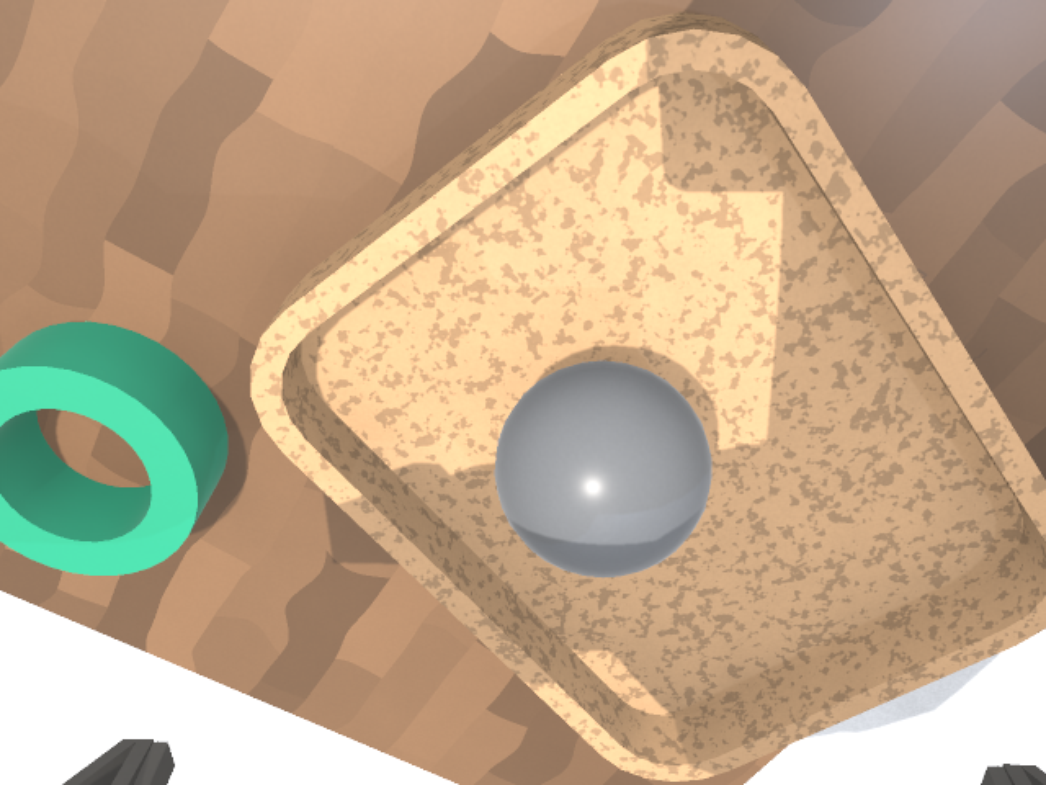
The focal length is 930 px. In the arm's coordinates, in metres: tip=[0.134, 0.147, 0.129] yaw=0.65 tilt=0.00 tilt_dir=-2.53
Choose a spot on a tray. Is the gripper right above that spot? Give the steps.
Tray: pixel (768, 347)
Spot straight below the gripper: (570, 472)
Error right in the image ≈ 0.038 m
Error up in the image ≈ 0.005 m
Image right, in the arm's axes = (cos(yaw), sin(yaw)) = (cos(0.65), sin(0.65)) = (0.796, 0.605)
Image up, in the arm's axes = (-sin(yaw), cos(yaw)) = (-0.605, 0.796)
Move = error right × image right + error up × image up = 0.038 × (0.796, 0.605) + 0.005 × (-0.605, 0.796) = (0.027, 0.027) m
New position = tip + move = (0.134, 0.147) + (0.027, 0.027) = (0.161, 0.174) m
Distance to move = √(0.027² + 0.027²) = 0.038 m
Lined up (within 0.02 m)? 0.038 ≥ 0.02, so no
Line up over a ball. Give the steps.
Ball: pixel (603, 468)
Spot straight below the gripper: (570, 472)
Error right in the image ≈ 0.005 m
Error up in the image ≈ 0.001 m
Image right, in the arm's axes = (cos(yaw), sin(yaw)) = (cos(0.65), sin(0.65)) = (0.796, 0.605)
Image up, in the arm's axes = (-sin(yaw), cos(yaw)) = (-0.605, 0.796)
Move = error right × image right + error up × image up = 0.005 × (0.796, 0.605) + 0.001 × (-0.605, 0.796) = (0.003, 0.004) m
New position = tip + move = (0.134, 0.147) + (0.003, 0.004) = (0.137, 0.151) m
Distance to move = √(0.003² + 0.004²) = 0.005 m
Lined up before moving (within 0.02 m)? 0.005 < 0.02, so yes
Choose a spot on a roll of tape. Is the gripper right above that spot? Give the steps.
Roll of tape: pixel (131, 404)
Spot straight below the gripper: (570, 472)
Error right in the image ≈ -0.082 m
Error up in the image ≈ 0.000 m
Image right, in the arm's axes = (cos(yaw), sin(yaw)) = (cos(0.65), sin(0.65)) = (0.796, 0.605)
Image up, in the arm's axes = (-sin(yaw), cos(yaw)) = (-0.605, 0.796)
Move = error right × image right + error up × image up = -0.082 × (0.796, 0.605) + 0.000 × (-0.605, 0.796) = (-0.065, -0.050) m
New position = tip + move = (0.134, 0.147) + (-0.065, -0.050) = (0.069, 0.097) m
Distance to move = √((-0.065)² + (-0.050)²) = 0.082 m
Lined up (within 0.02 m)? 0.082 ≥ 0.02, so no
